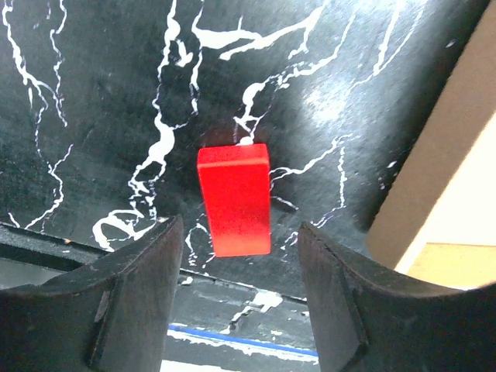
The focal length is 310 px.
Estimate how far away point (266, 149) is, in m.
0.126
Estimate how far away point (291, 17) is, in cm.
10.1
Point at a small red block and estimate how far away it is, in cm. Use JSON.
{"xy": [233, 172], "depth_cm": 12.4}
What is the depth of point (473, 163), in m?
0.102
